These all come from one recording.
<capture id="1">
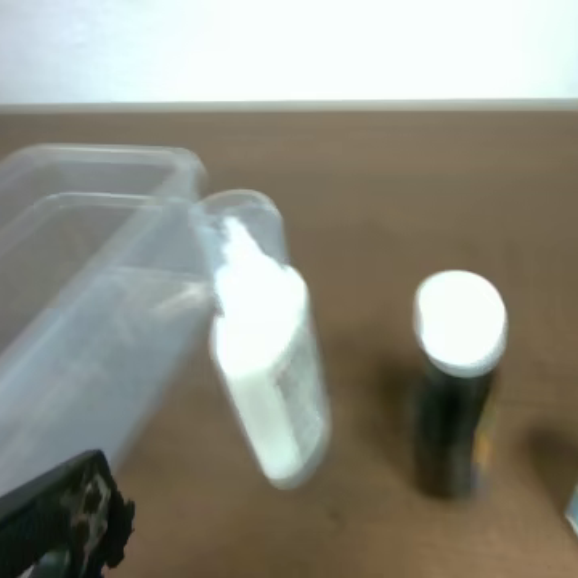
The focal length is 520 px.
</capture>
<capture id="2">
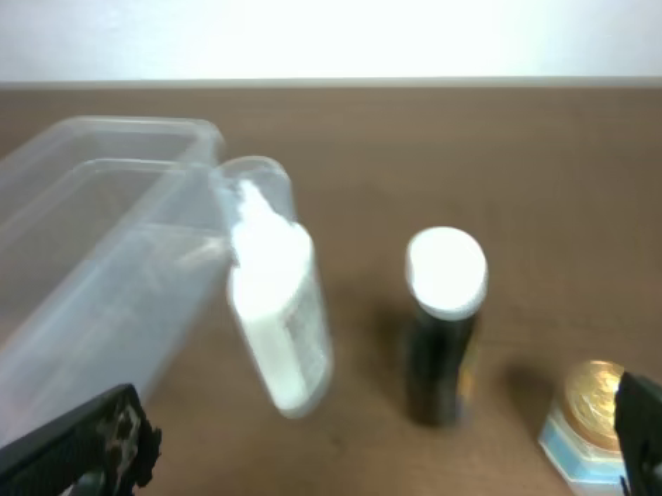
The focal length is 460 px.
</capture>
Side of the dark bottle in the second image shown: right.
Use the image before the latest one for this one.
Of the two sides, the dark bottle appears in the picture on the right.
